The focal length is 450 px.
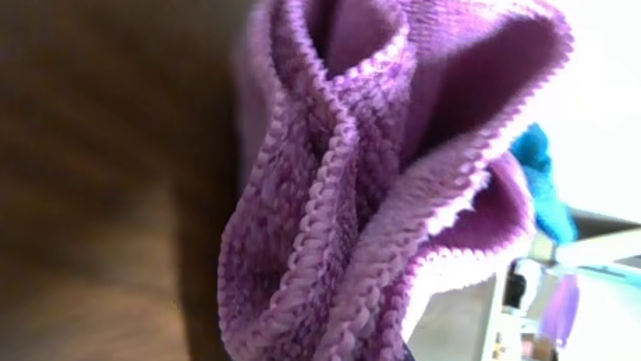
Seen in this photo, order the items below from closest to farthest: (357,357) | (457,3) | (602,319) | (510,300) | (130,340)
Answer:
(357,357) < (457,3) < (130,340) < (510,300) < (602,319)

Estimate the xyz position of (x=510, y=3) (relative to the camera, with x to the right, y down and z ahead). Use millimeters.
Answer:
(40, -37, 91)

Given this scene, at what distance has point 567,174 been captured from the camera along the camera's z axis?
1028 millimetres

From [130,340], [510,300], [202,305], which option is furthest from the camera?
[510,300]

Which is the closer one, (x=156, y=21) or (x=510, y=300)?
(x=156, y=21)

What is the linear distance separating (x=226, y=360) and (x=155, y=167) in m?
0.077

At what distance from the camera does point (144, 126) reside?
4.33 inches

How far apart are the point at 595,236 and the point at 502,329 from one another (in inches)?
17.32

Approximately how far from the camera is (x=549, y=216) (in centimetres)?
43.9

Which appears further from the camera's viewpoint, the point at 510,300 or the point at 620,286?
the point at 620,286

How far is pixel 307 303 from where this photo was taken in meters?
0.073

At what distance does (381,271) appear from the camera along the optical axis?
74 mm

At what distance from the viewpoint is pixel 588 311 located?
243.4 centimetres

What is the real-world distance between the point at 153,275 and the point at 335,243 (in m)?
0.066

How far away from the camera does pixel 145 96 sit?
0.109 metres

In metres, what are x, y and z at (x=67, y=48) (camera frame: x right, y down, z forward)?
(-0.050, -0.026, 0.090)

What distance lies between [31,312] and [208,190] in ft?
0.174

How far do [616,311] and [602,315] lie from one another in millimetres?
79

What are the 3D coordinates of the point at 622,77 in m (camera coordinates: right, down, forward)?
(0.423, -0.144, 0.606)

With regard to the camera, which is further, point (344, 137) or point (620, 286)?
point (620, 286)

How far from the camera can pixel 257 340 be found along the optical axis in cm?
7.5

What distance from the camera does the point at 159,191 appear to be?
118 mm

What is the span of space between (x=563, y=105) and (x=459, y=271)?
0.743 metres
